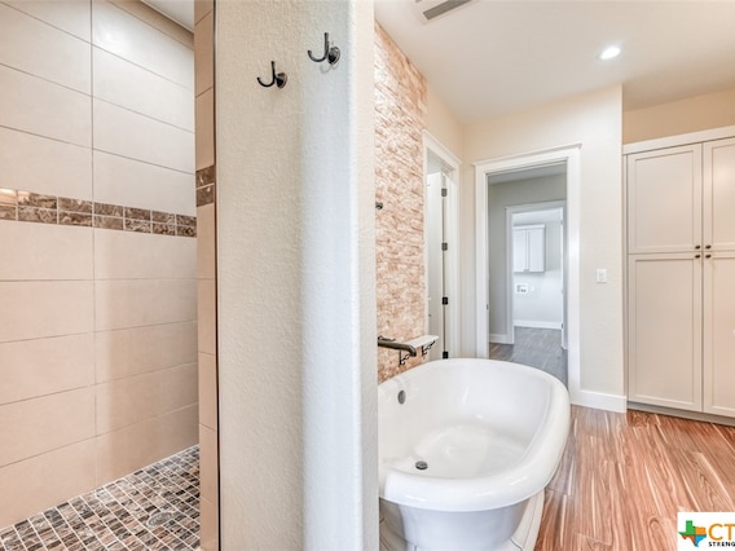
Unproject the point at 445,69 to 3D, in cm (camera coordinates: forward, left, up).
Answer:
(251, -61, 159)

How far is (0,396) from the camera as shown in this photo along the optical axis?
149 cm

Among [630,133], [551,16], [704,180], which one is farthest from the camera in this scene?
[630,133]

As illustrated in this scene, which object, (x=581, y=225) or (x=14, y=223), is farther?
(x=581, y=225)

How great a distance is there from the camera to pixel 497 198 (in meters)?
5.32

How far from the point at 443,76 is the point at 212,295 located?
2501mm

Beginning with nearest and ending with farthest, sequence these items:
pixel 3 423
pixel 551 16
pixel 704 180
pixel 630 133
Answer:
1. pixel 3 423
2. pixel 551 16
3. pixel 704 180
4. pixel 630 133

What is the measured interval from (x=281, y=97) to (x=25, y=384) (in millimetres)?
1790

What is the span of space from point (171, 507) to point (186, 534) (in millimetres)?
252

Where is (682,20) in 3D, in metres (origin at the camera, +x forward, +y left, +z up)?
(1.95, -1.94, 1.57)

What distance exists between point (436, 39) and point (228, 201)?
6.61 ft

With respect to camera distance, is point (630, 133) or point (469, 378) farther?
point (630, 133)

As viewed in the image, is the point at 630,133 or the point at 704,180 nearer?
the point at 704,180

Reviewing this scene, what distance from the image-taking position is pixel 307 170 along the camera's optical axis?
2.64 ft

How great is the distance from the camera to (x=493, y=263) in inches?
214

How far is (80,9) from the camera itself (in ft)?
5.71

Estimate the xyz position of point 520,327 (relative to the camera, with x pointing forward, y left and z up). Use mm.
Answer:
(6848, -3260, -1111)

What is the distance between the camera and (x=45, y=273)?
163cm

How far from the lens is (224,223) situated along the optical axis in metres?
1.01

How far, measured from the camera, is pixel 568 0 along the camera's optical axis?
6.05 ft

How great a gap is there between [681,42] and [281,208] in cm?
300

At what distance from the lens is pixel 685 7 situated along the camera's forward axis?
186 centimetres

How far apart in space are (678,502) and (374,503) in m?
1.83
